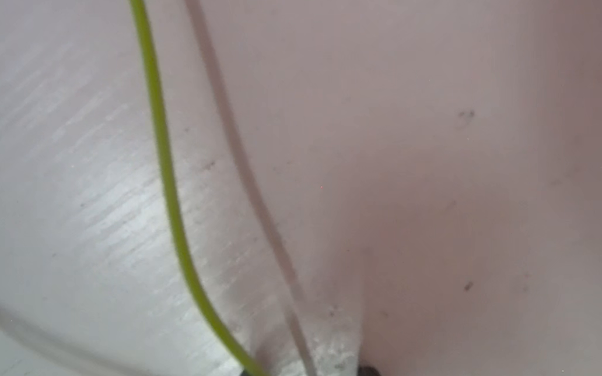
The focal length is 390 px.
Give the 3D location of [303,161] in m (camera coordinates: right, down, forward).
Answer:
(0.001, -0.005, 0.083)

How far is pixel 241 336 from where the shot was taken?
0.096 m

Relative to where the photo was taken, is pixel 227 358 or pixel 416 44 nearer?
pixel 416 44

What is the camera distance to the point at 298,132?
81 mm

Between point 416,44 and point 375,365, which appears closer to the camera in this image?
point 416,44

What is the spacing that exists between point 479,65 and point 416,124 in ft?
0.052

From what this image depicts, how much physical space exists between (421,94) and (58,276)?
0.091 metres

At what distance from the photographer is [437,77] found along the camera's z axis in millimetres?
77

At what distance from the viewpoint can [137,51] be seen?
7.9cm

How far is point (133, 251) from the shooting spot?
3.59 inches

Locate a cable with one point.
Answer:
[163,143]

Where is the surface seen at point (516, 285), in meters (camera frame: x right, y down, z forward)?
(0.048, 0.020, 0.088)

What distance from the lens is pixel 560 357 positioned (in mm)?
93

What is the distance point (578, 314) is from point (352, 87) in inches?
2.79

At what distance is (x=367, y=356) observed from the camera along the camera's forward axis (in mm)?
95

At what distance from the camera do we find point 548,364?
93 mm
